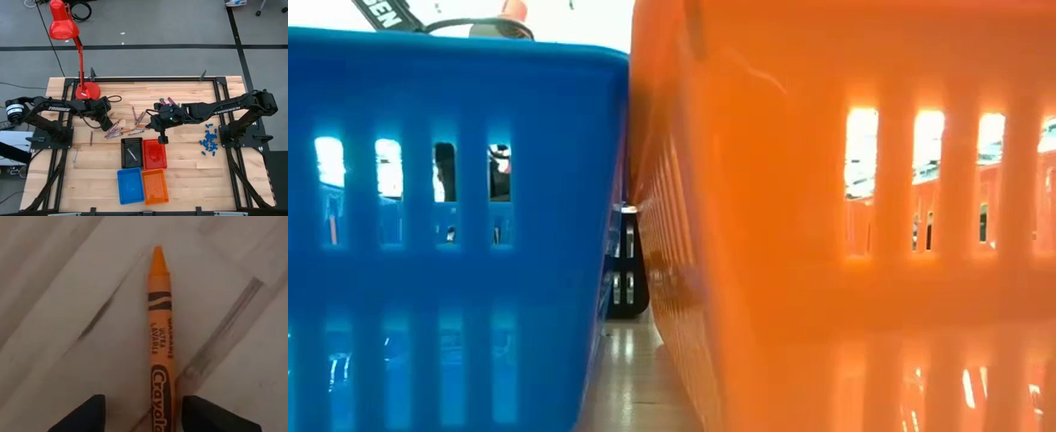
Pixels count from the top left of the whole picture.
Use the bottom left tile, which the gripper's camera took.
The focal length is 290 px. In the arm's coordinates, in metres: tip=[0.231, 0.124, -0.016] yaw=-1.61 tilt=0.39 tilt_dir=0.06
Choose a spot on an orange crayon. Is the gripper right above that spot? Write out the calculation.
Orange crayon: at (159, 373)
Spot straight below the gripper: (151, 409)
Error right in the image: about 0.002 m
Error up in the image: about 0.014 m
Image right, in the arm's axes = (cos(yaw), sin(yaw)) = (cos(-1.61), sin(-1.61)) = (-0.039, -0.999)
Image up, in the arm's axes = (-sin(yaw), cos(yaw)) = (0.999, -0.039)
Move = error right * image right + error up * image up = 0.002 * (-0.039, -0.999) + 0.014 * (0.999, -0.039) = (0.014, -0.003) m
New position = tip + move = (0.231, 0.124) + (0.014, -0.003) = (0.245, 0.121) m
Length of the move = sqrt(0.014^2 + (-0.003)^2) = 0.014 m
Lined up (within 0.02 m)? 0.014 < 0.02, so yes
